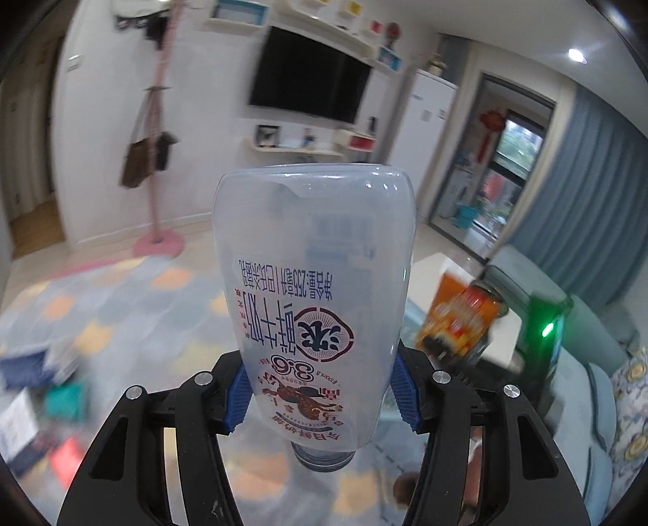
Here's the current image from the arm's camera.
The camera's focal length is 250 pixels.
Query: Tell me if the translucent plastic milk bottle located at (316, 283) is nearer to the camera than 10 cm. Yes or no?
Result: yes
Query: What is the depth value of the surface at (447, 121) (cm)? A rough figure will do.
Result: 216 cm
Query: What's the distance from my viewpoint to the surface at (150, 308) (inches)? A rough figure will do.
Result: 10 in
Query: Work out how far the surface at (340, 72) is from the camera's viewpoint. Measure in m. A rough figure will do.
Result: 1.53 m
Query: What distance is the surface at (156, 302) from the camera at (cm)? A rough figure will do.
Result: 25 cm
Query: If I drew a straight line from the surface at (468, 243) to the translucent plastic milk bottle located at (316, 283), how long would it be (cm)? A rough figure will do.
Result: 342 cm
